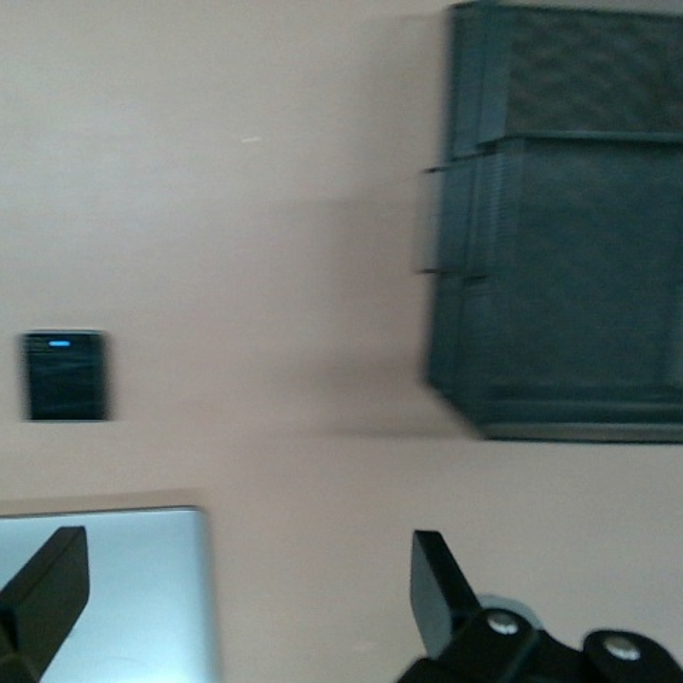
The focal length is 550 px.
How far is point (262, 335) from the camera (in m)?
0.502
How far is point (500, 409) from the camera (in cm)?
40.3
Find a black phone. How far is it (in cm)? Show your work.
Position in the image: (64, 362)
Edges: (62, 331), (66, 420)
Apparent size = √((66 − 62)² + (420 − 331)²) = 89 px
Physical size ≈ 8.3 cm
Distance from the camera = focal length × physical size ÷ apparent size = 550 × 8.3 ÷ 89 = 51.3 cm
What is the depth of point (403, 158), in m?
0.480
